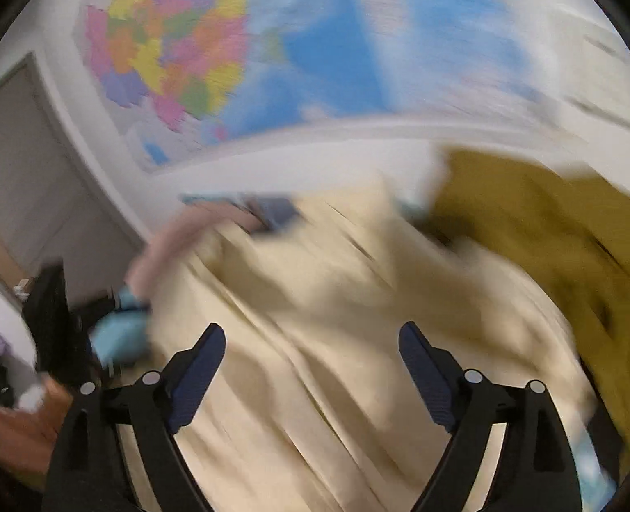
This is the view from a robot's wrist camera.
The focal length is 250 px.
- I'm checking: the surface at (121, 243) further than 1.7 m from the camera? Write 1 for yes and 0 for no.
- 0
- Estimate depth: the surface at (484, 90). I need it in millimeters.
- 147 mm.
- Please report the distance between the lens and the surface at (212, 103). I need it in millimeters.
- 317 mm.
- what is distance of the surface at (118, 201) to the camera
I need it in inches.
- 43.3 in.
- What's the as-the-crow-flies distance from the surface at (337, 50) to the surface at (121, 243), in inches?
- 61.2 in.
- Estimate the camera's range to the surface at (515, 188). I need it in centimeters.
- 15.1 cm.
